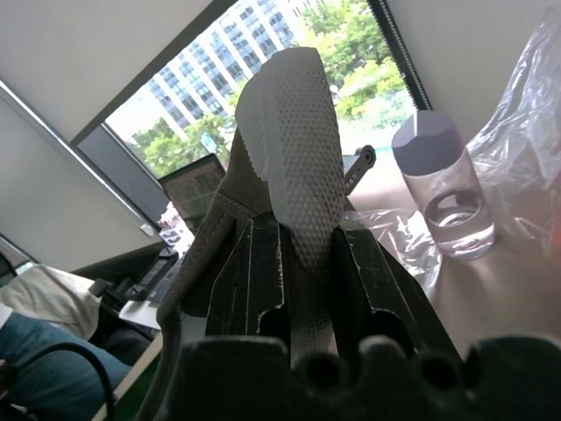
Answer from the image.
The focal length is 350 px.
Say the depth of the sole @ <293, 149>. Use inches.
Somewhere near 3.4 in.

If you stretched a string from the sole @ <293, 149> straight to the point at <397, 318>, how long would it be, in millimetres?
I get 46 mm.

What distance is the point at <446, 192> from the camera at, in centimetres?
Roughly 31.9 cm.

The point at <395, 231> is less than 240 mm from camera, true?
no

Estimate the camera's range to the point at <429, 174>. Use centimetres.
I'd estimate 31.2 cm.

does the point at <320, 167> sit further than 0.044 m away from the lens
yes

